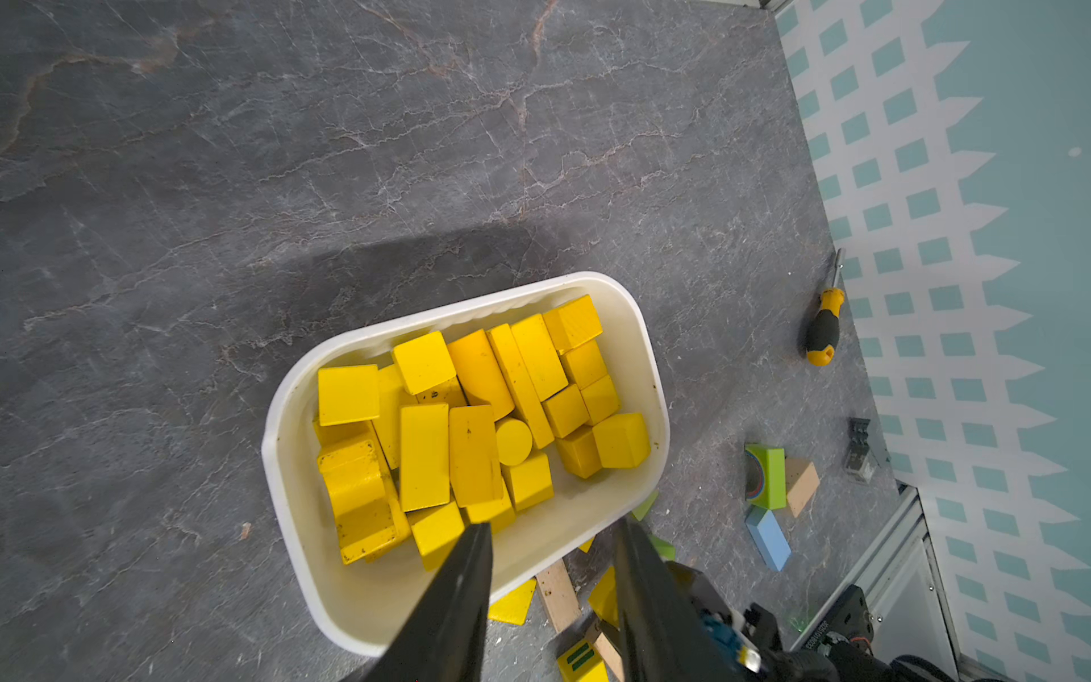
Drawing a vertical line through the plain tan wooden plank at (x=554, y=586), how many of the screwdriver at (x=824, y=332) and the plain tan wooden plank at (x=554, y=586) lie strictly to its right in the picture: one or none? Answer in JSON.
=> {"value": "one"}
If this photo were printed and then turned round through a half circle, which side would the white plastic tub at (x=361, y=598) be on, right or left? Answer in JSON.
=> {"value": "right"}
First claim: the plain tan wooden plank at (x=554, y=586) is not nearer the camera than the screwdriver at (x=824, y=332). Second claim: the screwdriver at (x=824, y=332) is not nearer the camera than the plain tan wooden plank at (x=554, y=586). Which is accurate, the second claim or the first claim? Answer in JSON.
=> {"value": "the second claim"}
